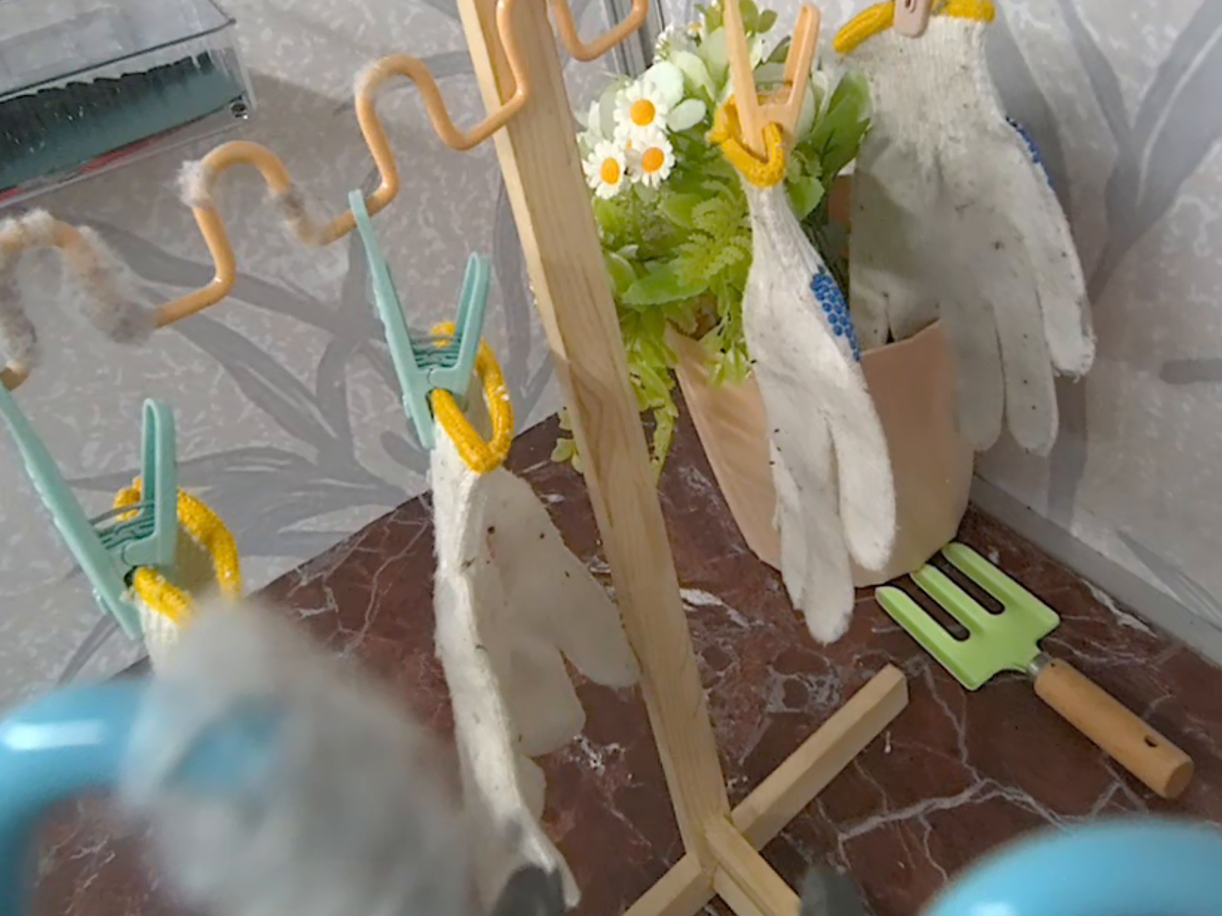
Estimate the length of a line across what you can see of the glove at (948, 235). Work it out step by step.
True size ~ 20.2 cm
Edges: (881, 33), (1018, 443)
Size in pixels = sqrt((1018 - 881)**2 + (443 - 33)**2) = 432 px
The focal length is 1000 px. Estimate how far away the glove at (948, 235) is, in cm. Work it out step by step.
Depth = focal length * true size / size in pixels = 1000 * 20.2 / 432 = 46.8 cm
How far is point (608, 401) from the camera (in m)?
0.353
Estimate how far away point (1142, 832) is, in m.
0.060
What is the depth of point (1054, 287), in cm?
43.0
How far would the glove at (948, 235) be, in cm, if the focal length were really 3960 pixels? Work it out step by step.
Depth = focal length * true size / size in pixels = 3960 * 20.2 / 432 = 185.2 cm
